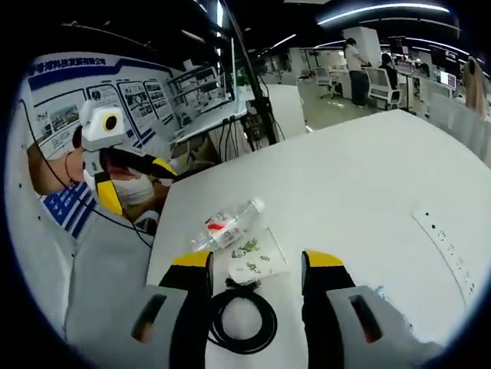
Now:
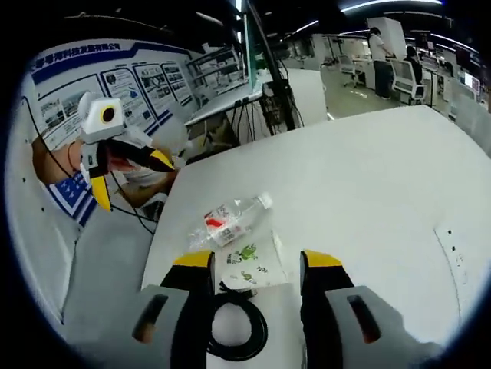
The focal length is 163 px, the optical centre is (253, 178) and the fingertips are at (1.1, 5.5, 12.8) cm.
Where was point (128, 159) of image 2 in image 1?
[129, 168]
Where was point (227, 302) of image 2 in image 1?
[236, 296]
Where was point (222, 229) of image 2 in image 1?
[222, 231]
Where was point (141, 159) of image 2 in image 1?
[143, 167]
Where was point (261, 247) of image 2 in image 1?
[260, 241]
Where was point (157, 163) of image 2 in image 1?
[160, 170]
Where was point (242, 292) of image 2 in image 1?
[246, 285]
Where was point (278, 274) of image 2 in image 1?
[279, 261]
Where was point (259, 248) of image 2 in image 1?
[259, 242]
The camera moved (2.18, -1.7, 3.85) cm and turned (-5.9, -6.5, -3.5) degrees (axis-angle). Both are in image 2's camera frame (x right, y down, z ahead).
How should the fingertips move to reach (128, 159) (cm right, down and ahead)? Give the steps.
Match in image 1: (129, 168)
Lens distortion: too large to triangulate
Estimated depth ≈ 21.1 cm
Right of the camera ≈ -21.1 cm
Down from the camera ≈ -3.2 cm
From the fingertips = (right, down, depth) - fingertips = (-21.1, -3.2, 21.1) - (1.1, 5.5, 12.8) = (-22.2, -8.7, 8.3) cm
Is that point where the fingertips would close? no
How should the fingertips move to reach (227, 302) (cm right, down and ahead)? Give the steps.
Match in image 1: (236, 296)
Lens distortion: too large to triangulate
Estimated depth ≈ 17.4 cm
Right of the camera ≈ -3.7 cm
Down from the camera ≈ 17.2 cm
From the fingertips = (right, down, depth) - fingertips = (-3.7, 17.2, 17.4) - (1.1, 5.5, 12.8) = (-4.8, 11.7, 4.6) cm
Is that point where the fingertips would close? no
